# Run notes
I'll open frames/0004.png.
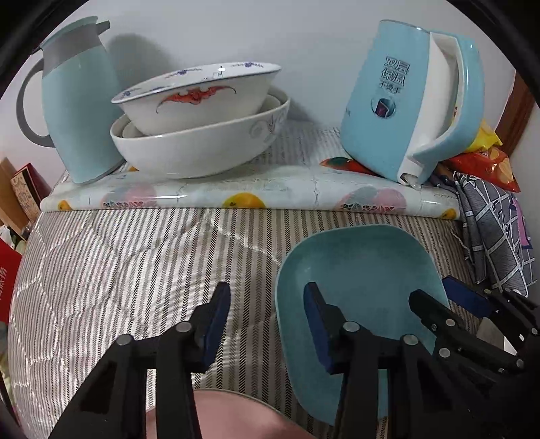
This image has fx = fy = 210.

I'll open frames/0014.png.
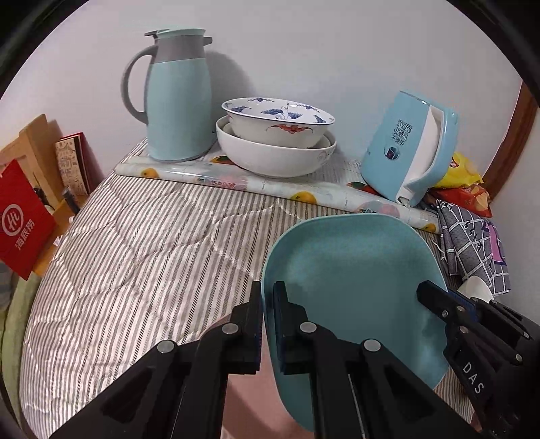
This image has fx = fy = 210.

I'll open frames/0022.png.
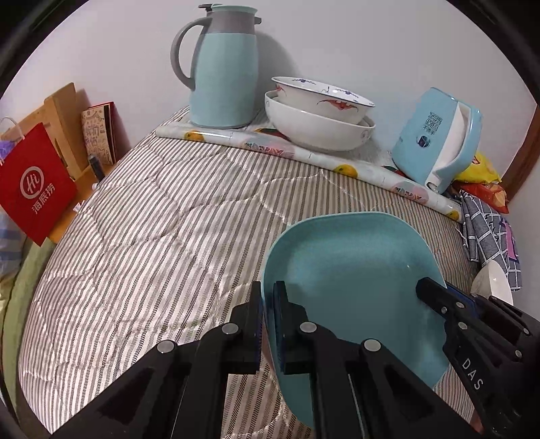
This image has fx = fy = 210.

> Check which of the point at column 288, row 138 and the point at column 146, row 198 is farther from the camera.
The point at column 288, row 138
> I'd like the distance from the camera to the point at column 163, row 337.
0.150 meters
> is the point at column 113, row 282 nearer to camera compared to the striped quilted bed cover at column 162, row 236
Yes
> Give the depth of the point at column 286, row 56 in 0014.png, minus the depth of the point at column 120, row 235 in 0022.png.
0.081 meters
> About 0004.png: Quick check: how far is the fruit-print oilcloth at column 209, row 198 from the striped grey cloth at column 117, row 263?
0.111 meters
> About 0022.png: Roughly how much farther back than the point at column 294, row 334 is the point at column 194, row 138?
0.222 meters
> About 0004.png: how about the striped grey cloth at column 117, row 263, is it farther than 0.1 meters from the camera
Yes
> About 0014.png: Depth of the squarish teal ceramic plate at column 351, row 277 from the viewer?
0.150 meters
